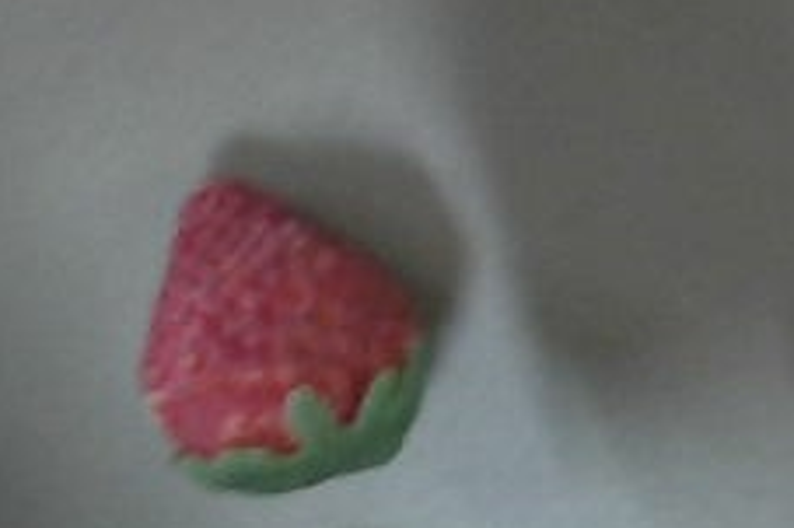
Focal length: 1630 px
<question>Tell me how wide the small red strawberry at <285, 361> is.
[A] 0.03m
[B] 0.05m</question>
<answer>[A]</answer>
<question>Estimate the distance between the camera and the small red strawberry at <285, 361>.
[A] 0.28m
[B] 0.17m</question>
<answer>[B]</answer>
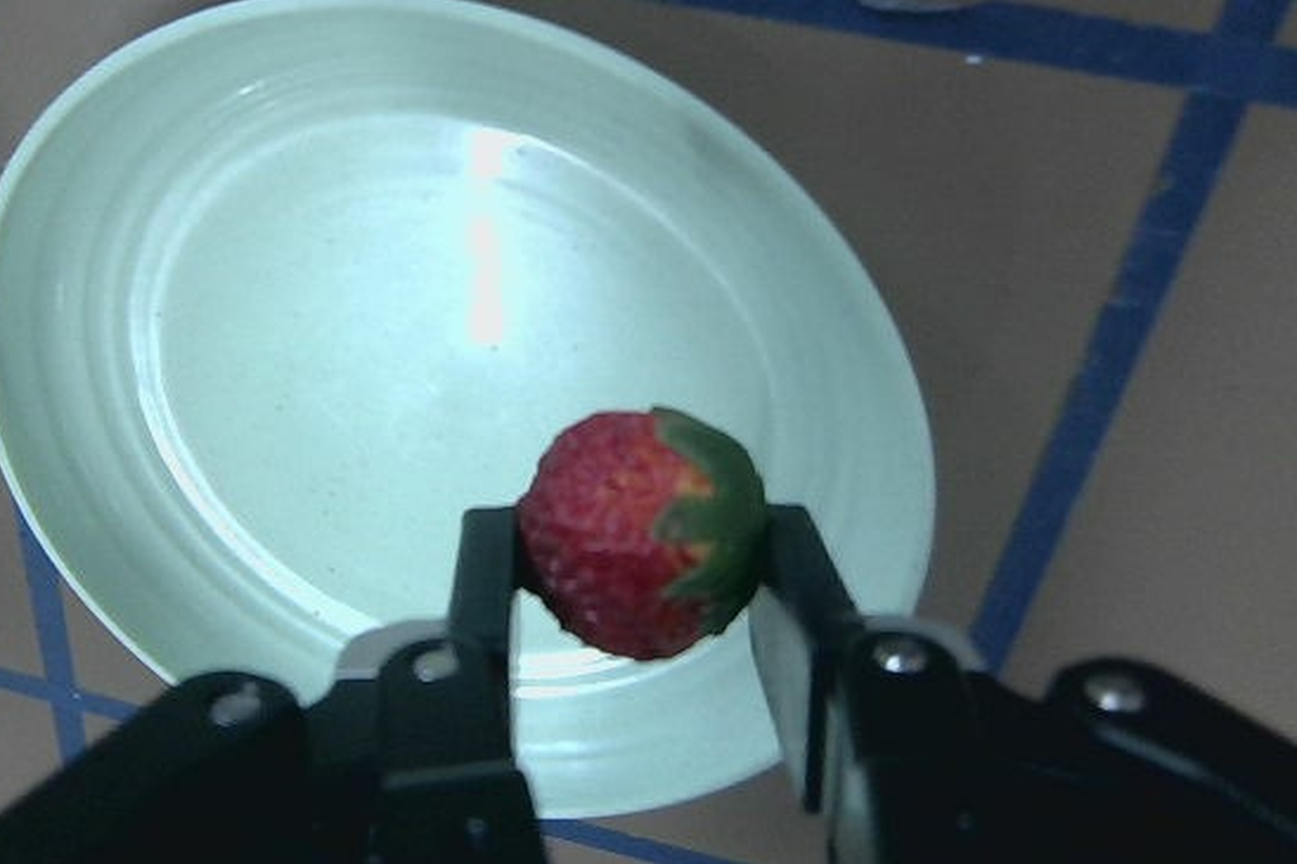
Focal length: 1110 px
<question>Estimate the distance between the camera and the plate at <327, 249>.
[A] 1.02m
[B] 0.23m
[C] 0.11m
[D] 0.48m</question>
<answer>[B]</answer>
